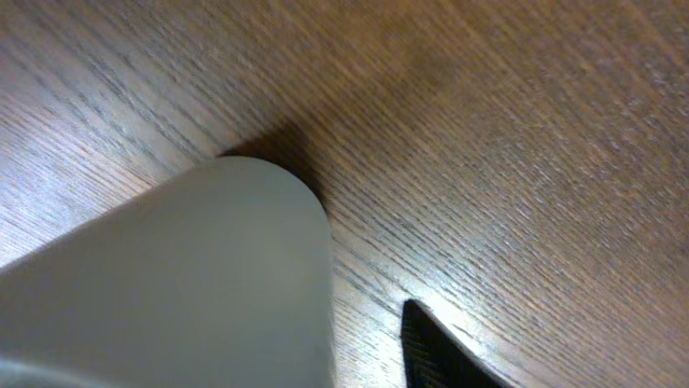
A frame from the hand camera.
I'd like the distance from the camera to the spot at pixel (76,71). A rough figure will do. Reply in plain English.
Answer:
It's about 11 cm away.
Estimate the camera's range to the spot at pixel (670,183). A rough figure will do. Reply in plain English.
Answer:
11 cm, roughly.
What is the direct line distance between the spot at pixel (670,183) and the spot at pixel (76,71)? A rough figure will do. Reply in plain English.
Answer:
Looks like 19 cm.
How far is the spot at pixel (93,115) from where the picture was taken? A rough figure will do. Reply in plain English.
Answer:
The spot at pixel (93,115) sits about 11 cm away.
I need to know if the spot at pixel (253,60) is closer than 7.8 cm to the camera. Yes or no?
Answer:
No.
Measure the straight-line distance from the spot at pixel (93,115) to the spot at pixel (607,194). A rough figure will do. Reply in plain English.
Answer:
approx 17 cm
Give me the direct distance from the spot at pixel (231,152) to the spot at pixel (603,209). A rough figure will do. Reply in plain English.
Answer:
Somewhere around 12 cm.
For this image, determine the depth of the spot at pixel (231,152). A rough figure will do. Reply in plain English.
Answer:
I'd estimate 12 cm.
